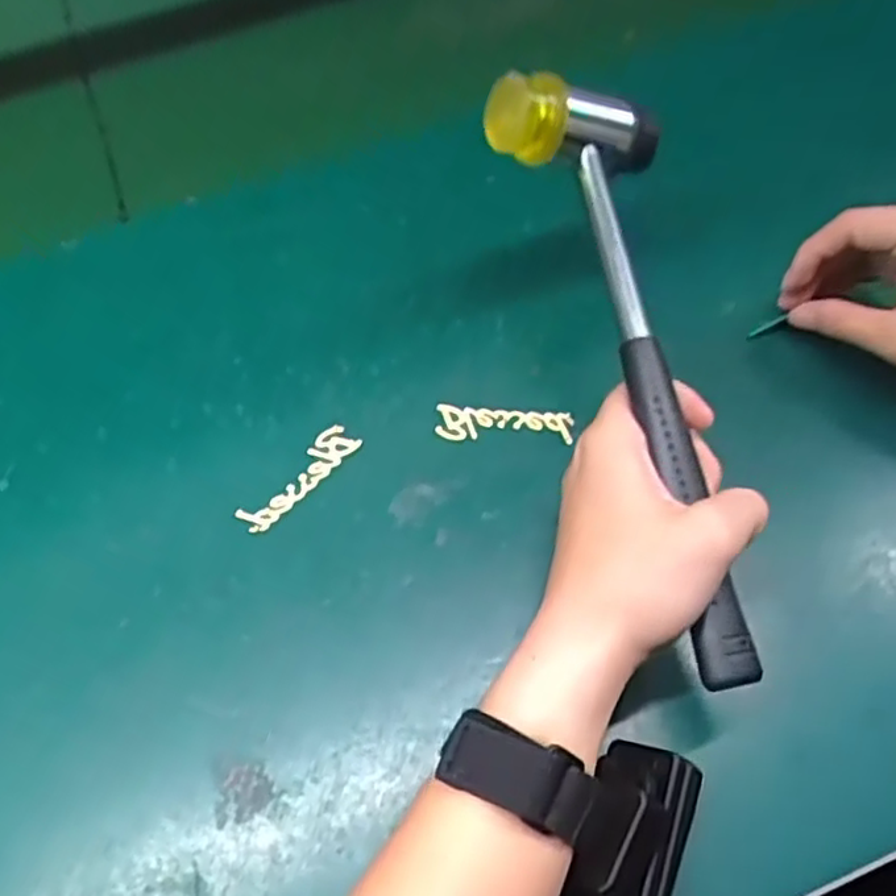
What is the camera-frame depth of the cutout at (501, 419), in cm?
39.5
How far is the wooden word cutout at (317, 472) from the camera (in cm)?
38.6
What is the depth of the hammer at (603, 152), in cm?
32.5
